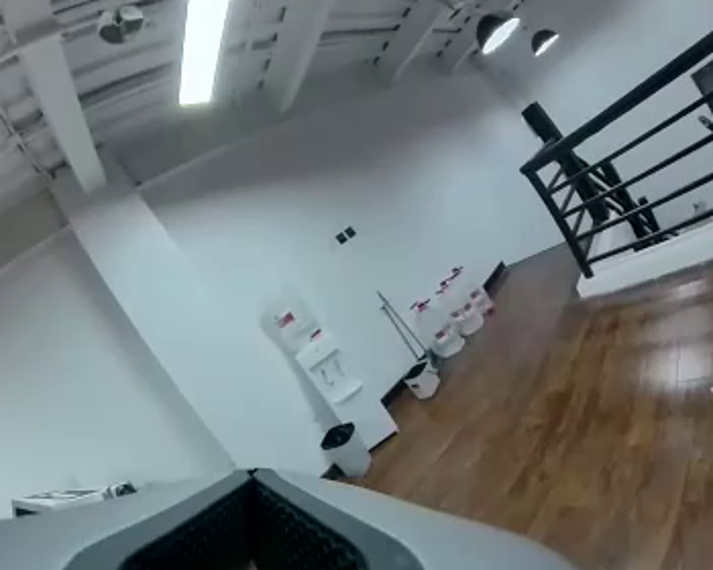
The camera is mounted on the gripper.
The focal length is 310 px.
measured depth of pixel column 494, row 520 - 1.02 m
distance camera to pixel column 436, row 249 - 3.27 m
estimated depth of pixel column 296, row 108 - 2.97 m
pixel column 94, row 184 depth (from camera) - 1.54 m
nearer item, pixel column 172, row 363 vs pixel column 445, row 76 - Pixel column 172, row 363
